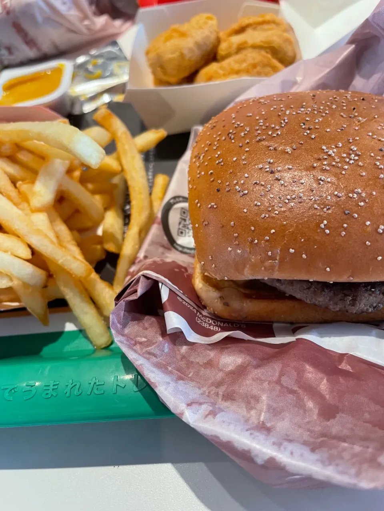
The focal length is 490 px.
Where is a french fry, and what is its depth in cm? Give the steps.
Position in the image: (135, 193)
Opposite edges: (118, 117), (121, 288)
Size in the image = √((121 − 118)² + (288 − 117)²) = 171 px
Real size ≈ 7.7 cm
Distance from the camera = focal length × real size / size in the image = 490 × 7.7 / 171 = 22.1 cm
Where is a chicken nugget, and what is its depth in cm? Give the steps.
Position in the image: (241, 66)
Opposite edges: (197, 74), (276, 60)
Size in the image = √((276 − 197)² + (74 − 60)²) = 80 px
Real size ≈ 4.3 cm
Distance from the camera = focal length × real size / size in the image = 490 × 4.3 / 80 = 26.3 cm
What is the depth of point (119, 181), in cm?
23.7
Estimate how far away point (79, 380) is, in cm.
18.3
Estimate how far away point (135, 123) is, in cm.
29.7
